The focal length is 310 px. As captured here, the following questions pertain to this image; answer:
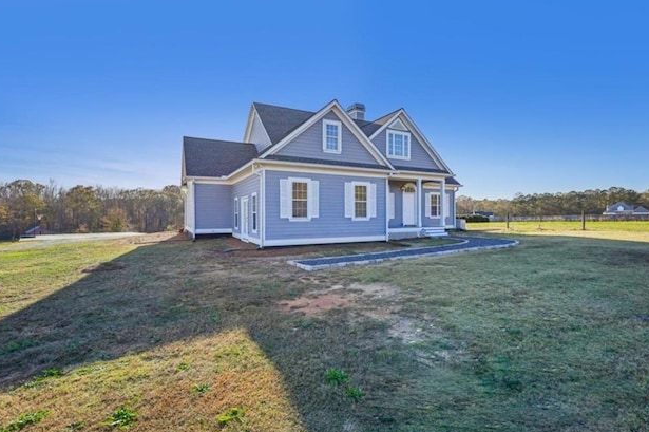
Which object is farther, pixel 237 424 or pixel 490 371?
pixel 490 371

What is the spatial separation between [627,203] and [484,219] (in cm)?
4744

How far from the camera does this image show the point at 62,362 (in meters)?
3.22

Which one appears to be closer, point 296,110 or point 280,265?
point 280,265

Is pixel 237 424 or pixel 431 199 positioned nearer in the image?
pixel 237 424

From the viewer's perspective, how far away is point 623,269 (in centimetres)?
760

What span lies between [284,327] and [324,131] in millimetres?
10110

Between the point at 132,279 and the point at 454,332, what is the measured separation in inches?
272

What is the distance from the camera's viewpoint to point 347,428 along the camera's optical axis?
209cm

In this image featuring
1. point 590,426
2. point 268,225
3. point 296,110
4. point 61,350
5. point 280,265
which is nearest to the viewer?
point 590,426

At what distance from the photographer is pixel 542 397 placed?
2467mm

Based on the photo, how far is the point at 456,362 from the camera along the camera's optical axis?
309 cm

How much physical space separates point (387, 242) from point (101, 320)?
11331mm

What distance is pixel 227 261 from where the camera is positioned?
9461mm

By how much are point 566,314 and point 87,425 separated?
5.76 metres

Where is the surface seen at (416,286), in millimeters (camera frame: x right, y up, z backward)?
(1866, -1429, -6209)

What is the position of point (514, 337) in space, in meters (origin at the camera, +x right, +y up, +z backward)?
(2.31, -1.47, -3.72)

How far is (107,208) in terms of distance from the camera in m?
38.1

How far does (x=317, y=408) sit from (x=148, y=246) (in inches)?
548

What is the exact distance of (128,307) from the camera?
16.5 feet

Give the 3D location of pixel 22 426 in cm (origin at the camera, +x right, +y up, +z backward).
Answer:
(-217, -151, -220)

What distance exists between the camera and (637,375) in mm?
2767

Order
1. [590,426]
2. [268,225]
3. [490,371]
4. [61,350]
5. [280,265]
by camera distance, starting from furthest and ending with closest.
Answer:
1. [268,225]
2. [280,265]
3. [61,350]
4. [490,371]
5. [590,426]
